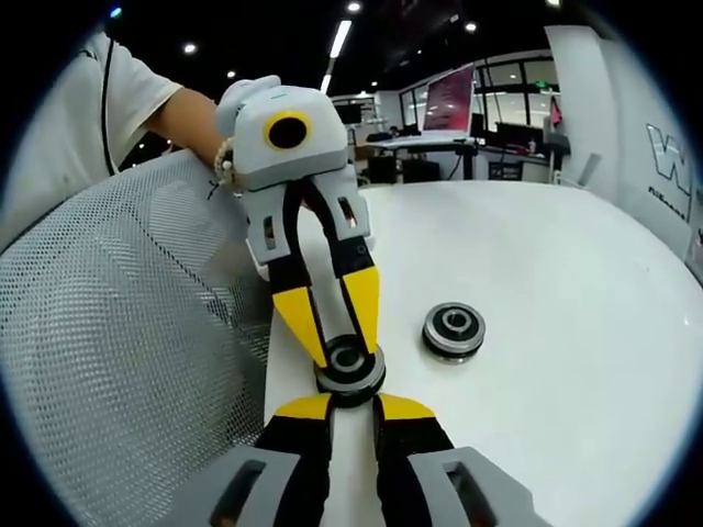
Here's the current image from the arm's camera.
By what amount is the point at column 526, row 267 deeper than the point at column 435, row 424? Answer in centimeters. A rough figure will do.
My estimate is 12 cm.
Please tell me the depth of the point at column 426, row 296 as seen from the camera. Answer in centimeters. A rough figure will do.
Around 18 cm.
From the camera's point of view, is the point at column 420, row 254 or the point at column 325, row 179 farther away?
The more distant is the point at column 420, row 254.
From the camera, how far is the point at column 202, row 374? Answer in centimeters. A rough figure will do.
Estimated at 12 cm.
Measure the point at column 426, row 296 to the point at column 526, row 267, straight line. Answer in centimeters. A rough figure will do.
Somewhere around 12 cm.
